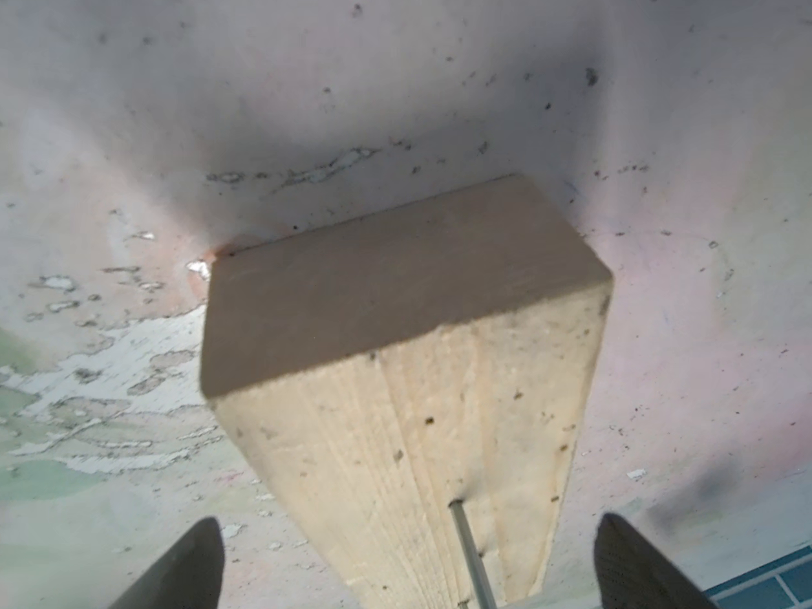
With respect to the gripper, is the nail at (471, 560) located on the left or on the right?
Going by the photo, right.
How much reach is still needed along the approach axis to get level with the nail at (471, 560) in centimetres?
Looks like 1.7 centimetres.
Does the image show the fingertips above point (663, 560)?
Yes.
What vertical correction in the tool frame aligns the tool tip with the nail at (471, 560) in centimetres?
That's 3.9 centimetres down, gripper frame.
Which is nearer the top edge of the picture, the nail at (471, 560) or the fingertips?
The fingertips are nearer the top of the picture than the nail at (471, 560).
